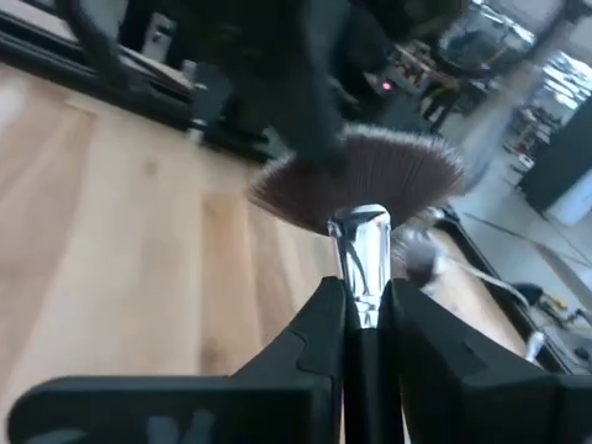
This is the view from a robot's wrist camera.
- measured distance the silver ferrule @ x=363, y=278 to the spot at pixel x=548, y=45: 340 mm.
- measured distance the spot at pixel x=78, y=332 to the fan-shaped brush @ x=358, y=185: 184 mm.
- measured distance the spot at pixel x=320, y=84 to the spot at pixel x=123, y=147: 298 mm.
- measured distance the spot at pixel x=416, y=26 to the spot at pixel x=490, y=268: 443 mm.
- farther one between the fan-shaped brush @ x=358, y=185 and the spot at pixel x=548, y=45: The spot at pixel x=548, y=45.
